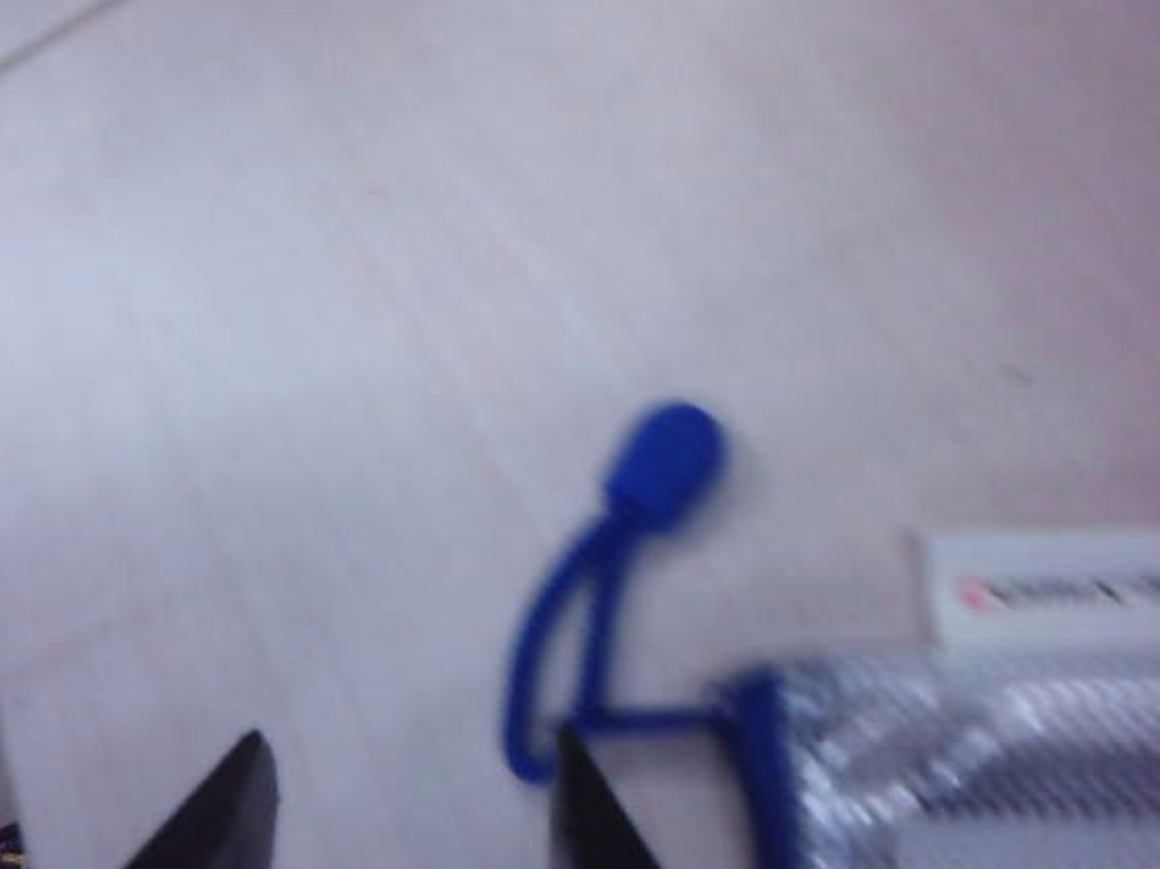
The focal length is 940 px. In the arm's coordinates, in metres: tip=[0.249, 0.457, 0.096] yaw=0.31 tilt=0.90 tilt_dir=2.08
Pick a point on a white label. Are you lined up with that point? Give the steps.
White label: pixel (1005, 585)
Where the gripper would land, going straight down: (538, 728)
Offset right in the picture ~ 0.068 m
Offset up in the picture ~ 0.021 m
Picture right, in the arm's axes = (cos(yaw), sin(yaw)) = (cos(0.31), sin(0.31)) = (0.952, 0.305)
Picture up, in the arm's axes = (-sin(yaw), cos(yaw)) = (-0.305, 0.952)
Move = offset right * picture right + offset up * picture up = 0.068 * (0.952, 0.305) + 0.021 * (-0.305, 0.952) = (0.058, 0.041) m
Goal = tip + move = (0.249, 0.457) + (0.058, 0.041) = (0.307, 0.498) m
Length of the move = sqrt(0.058**2 + 0.041**2) = 0.071 m
Lined up (within 0.02 m)? 0.071 >= 0.02, so no
